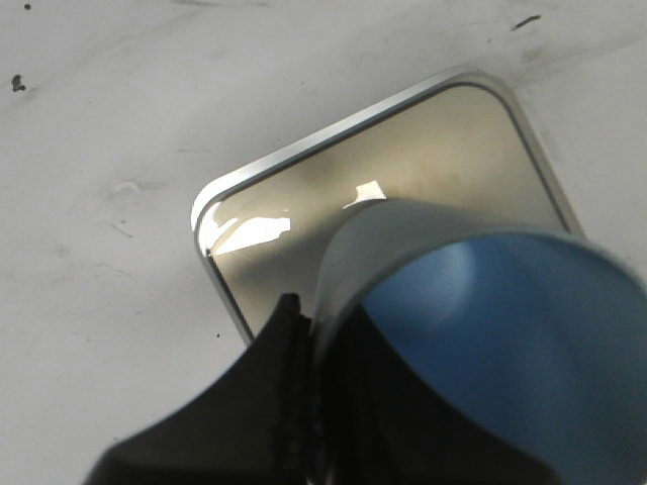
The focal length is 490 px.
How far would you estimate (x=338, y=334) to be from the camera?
0.347 feet

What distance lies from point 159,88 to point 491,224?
0.520 feet

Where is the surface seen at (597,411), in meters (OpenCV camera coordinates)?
(0.077, 0.054, 0.140)

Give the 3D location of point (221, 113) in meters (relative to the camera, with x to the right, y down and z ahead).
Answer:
(-0.048, -0.049, 0.231)

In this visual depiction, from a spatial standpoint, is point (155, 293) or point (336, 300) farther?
point (155, 293)

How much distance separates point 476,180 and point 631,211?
0.312 feet

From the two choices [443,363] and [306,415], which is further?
[443,363]

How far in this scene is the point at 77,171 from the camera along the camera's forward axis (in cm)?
23.0

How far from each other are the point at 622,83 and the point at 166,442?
0.254 metres

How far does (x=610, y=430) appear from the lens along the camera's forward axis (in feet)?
0.442

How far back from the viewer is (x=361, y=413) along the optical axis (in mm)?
76

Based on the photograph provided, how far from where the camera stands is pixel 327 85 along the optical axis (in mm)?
232

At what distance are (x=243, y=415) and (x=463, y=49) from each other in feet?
0.690

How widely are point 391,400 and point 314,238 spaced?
4.80 inches

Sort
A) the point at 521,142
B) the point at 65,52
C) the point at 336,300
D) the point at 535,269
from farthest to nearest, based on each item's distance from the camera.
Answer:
the point at 65,52, the point at 521,142, the point at 535,269, the point at 336,300

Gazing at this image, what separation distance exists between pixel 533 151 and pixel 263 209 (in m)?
0.110

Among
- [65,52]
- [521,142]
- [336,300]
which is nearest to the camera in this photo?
[336,300]

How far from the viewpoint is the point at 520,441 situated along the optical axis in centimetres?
15.0

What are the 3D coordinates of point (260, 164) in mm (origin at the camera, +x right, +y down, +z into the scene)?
(-28, -25, 218)

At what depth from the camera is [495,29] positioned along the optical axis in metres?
0.234

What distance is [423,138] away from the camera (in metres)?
0.196

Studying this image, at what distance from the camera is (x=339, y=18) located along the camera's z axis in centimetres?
23.1

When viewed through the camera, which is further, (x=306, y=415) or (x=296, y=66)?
(x=296, y=66)
